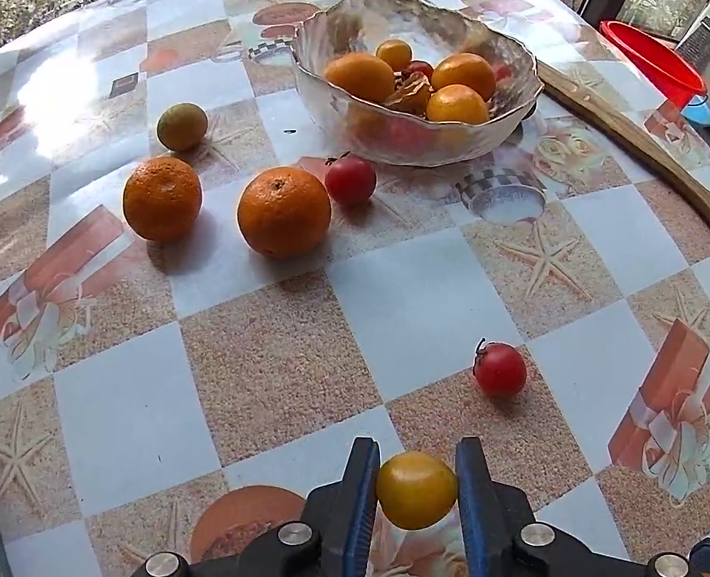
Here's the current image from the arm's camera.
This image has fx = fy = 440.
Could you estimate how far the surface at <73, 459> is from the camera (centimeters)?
about 14.3 centimeters
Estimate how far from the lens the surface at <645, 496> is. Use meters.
about 0.142 meters
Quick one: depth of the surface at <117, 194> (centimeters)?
about 20.5 centimeters
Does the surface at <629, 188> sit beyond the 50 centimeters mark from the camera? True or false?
false
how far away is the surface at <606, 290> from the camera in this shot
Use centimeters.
about 19.1 centimeters
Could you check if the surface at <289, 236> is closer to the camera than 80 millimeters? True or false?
false
